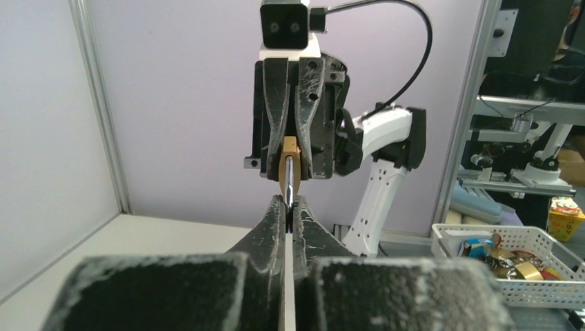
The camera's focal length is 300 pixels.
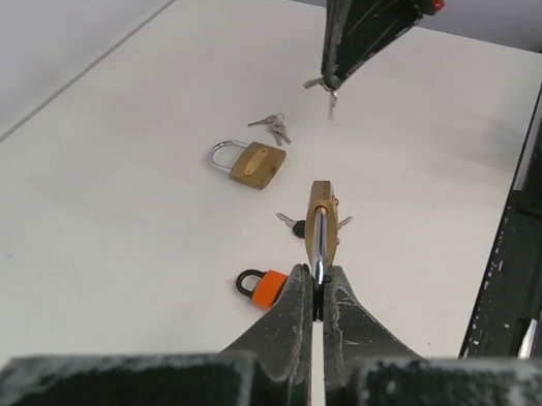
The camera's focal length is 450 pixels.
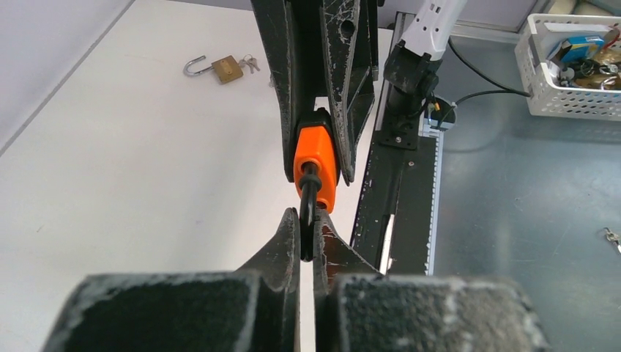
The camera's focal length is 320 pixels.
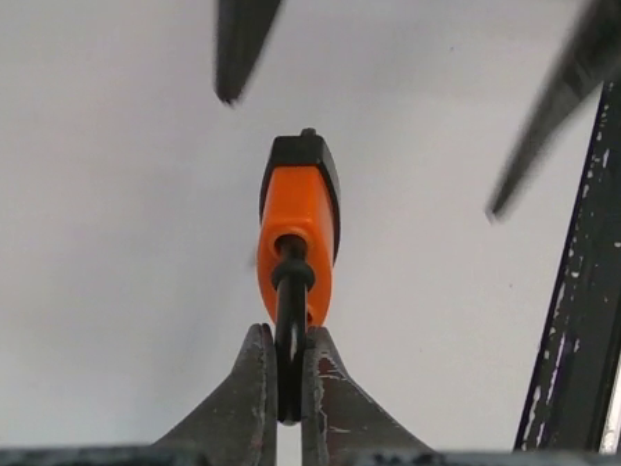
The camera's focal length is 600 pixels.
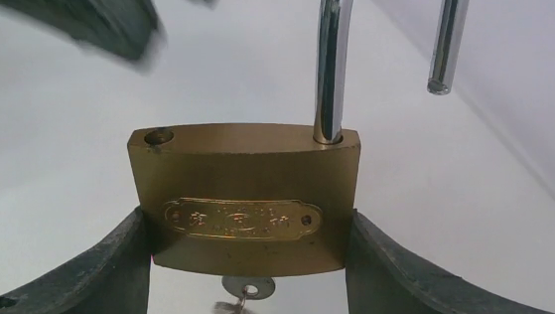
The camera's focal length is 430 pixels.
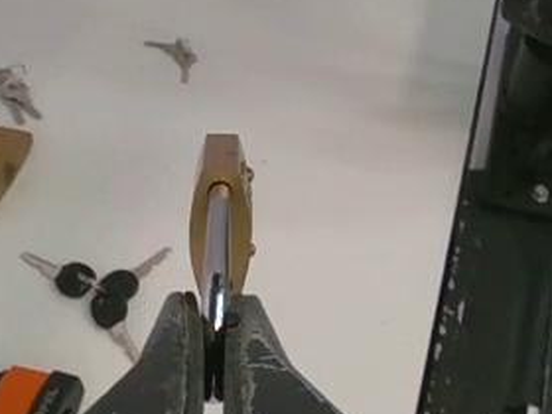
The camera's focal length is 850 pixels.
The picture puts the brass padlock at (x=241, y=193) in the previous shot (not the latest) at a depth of 12 centimeters.
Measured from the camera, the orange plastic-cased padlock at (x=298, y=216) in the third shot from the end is 15 centimeters away.
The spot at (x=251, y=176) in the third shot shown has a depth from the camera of 58 centimeters.
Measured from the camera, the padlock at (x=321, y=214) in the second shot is 17 centimeters away.
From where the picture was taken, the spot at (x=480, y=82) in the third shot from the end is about 53 centimeters away.
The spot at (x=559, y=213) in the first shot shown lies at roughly 208 centimeters from the camera.
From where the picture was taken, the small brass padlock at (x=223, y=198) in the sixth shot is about 17 centimeters away.
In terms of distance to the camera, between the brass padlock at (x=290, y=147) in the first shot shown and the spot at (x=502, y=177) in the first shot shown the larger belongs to the spot at (x=502, y=177) in the first shot shown.
